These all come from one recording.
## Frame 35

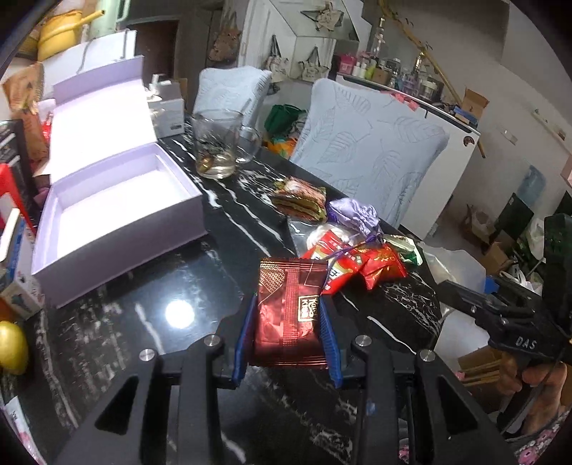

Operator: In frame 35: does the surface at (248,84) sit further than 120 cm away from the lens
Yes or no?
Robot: No.
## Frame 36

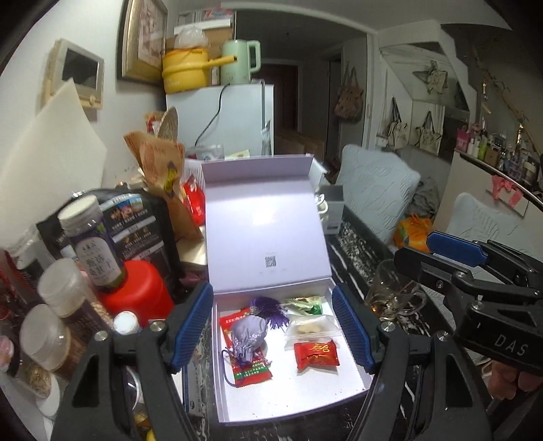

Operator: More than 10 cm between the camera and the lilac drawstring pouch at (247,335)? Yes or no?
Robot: Yes.
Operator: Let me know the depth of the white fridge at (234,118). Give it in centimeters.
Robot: It's roughly 86.0 cm from the lens.
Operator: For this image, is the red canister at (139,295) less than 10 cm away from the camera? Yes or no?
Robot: No.
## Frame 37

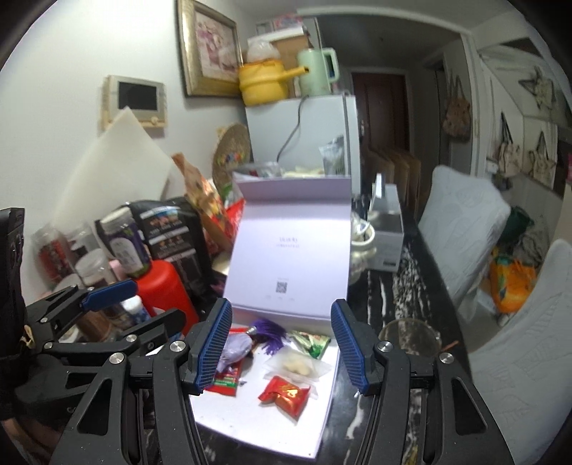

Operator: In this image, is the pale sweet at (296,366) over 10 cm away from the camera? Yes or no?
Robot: Yes.
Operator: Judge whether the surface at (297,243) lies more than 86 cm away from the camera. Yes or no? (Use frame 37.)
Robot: No.
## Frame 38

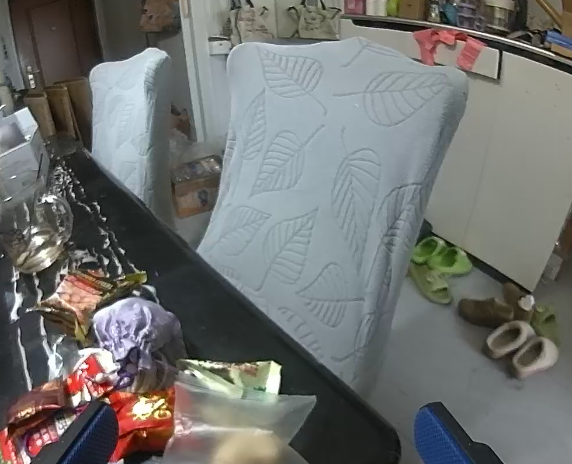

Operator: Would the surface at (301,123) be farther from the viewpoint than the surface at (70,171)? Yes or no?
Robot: No.
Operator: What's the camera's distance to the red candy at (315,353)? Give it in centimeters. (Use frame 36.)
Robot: 27.0 cm from the camera.
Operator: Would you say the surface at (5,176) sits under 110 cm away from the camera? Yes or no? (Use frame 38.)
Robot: Yes.
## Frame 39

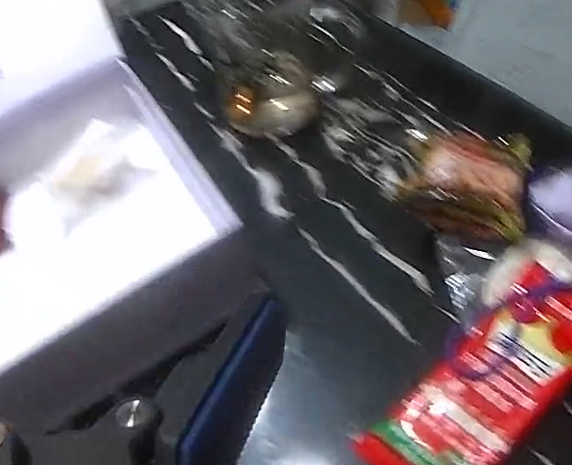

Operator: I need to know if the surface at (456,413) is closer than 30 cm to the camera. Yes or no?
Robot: Yes.
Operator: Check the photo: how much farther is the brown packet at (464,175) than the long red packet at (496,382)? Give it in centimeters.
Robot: Close to 4.2 cm.
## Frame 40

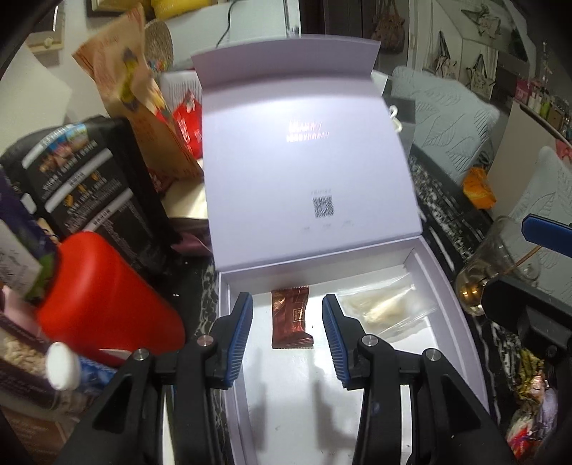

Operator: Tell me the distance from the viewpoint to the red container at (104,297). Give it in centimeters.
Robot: I'd estimate 10.7 cm.
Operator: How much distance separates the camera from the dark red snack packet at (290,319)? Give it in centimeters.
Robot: That's 21.6 cm.
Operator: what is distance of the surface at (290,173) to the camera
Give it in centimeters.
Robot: About 20.7 cm from the camera.
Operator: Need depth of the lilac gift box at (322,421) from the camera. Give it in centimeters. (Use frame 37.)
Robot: It's about 23.2 cm away.
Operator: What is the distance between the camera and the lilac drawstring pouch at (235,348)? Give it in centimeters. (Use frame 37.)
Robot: 30.5 cm from the camera.
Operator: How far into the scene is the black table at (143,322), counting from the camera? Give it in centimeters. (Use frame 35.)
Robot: Somewhere near 16.5 cm.
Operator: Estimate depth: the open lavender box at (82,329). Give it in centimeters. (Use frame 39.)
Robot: Looks like 25.5 cm.
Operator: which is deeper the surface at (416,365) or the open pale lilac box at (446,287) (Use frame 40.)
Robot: The open pale lilac box at (446,287) lies farther out.
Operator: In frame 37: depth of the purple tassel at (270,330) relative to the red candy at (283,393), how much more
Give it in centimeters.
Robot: by 11.0 cm
